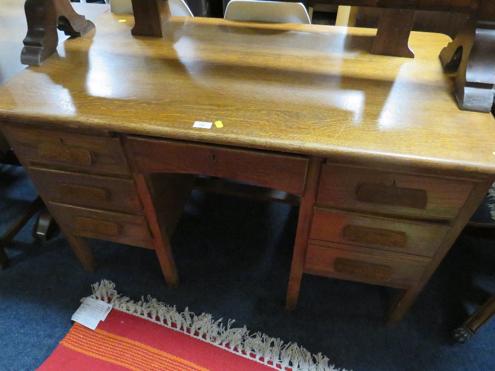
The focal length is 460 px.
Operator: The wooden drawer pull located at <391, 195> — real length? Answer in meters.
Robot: around 0.19 meters
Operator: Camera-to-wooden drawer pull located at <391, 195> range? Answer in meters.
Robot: around 1.23 meters
